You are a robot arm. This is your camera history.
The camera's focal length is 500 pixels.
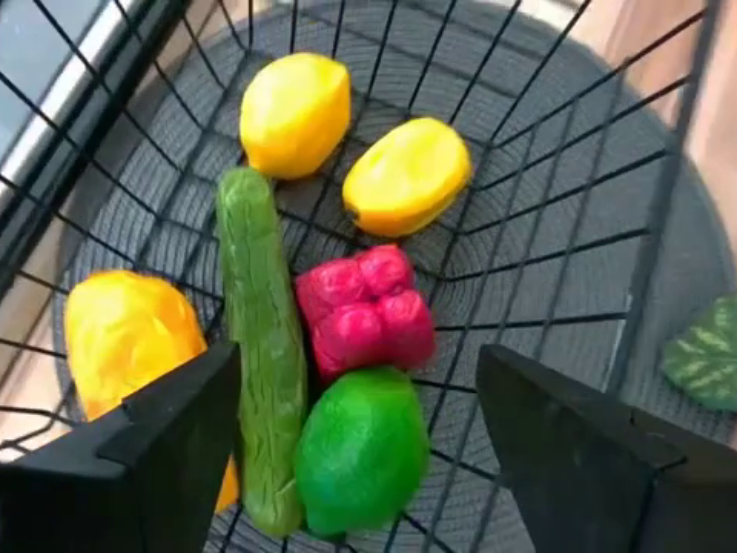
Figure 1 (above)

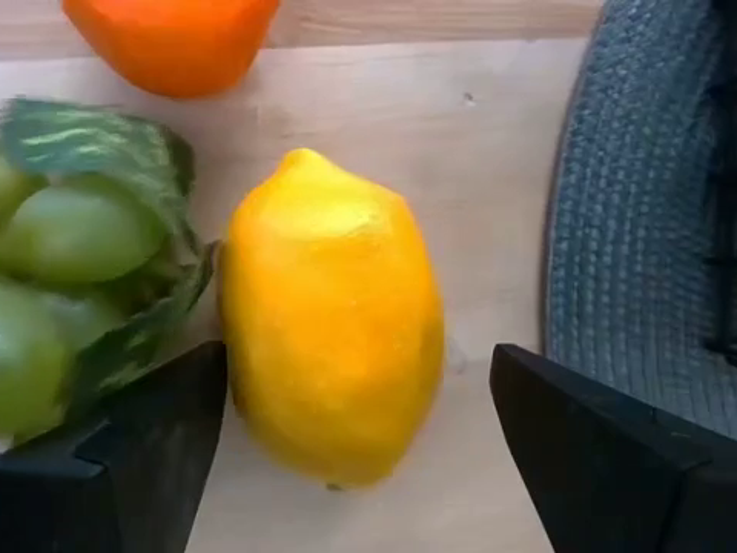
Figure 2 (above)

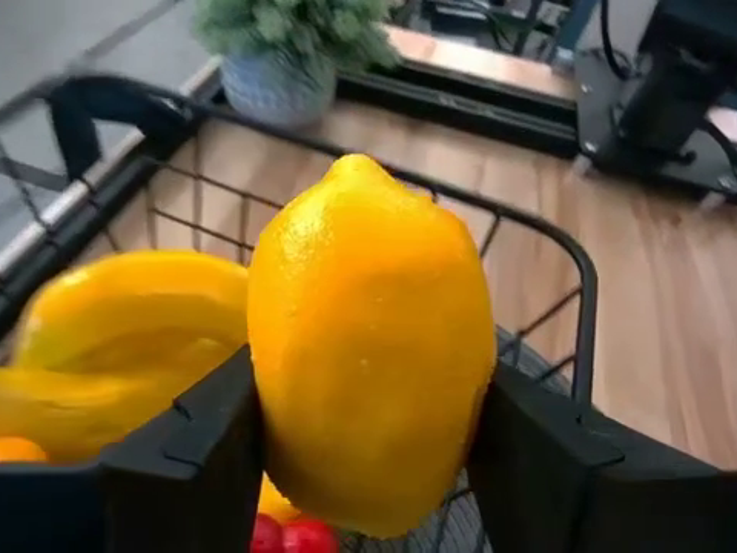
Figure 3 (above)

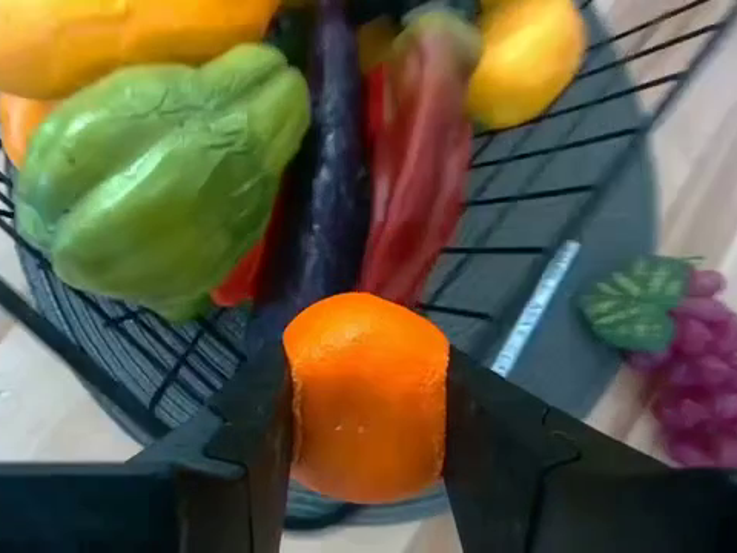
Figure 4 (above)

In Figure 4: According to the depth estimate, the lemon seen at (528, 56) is 22cm from the camera.
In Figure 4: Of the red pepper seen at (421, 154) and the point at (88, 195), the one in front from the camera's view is the point at (88, 195).
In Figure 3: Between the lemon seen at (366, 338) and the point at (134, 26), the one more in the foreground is the lemon seen at (366, 338).
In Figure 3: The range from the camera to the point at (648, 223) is 41cm.
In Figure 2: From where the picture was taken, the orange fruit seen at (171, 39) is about 9cm away.
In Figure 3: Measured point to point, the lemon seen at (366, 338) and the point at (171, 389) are 15cm apart.
